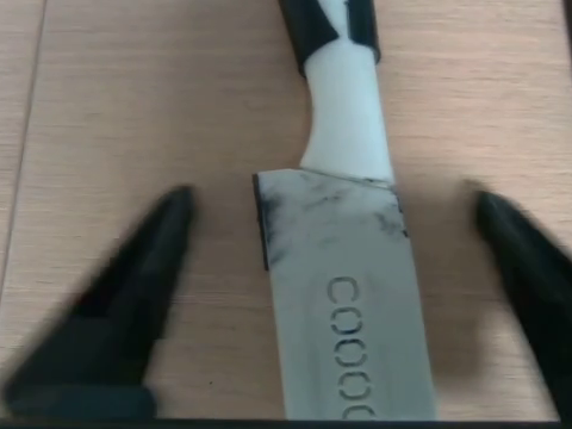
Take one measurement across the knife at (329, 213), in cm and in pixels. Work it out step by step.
True size ≈ 4.7 cm
Opposite edges: (260, 224), (399, 204)
Size in pixels = √((399 - 260)² + (224 - 204)²) = 140 px
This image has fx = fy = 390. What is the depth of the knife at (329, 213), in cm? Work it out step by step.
Depth = focal length · true size / size in pixels = 390 · 4.7 / 140 = 13.1 cm
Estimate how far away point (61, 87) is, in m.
0.154
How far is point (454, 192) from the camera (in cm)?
14.8
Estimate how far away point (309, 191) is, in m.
0.129
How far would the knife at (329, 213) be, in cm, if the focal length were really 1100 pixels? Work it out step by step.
Depth = focal length · true size / size in pixels = 1100 · 4.7 / 140 = 36.9 cm
